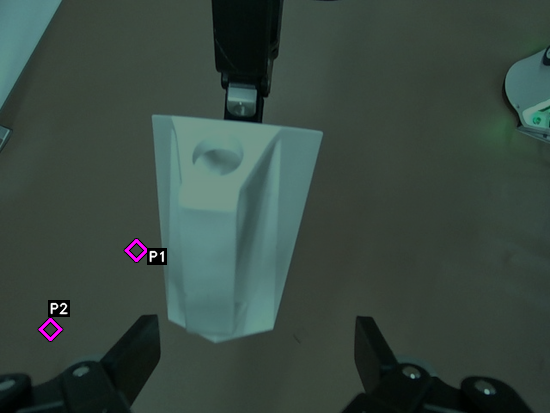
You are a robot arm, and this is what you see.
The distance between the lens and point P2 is 58 cm.
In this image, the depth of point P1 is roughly 61 cm.
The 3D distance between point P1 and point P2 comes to 20 cm.
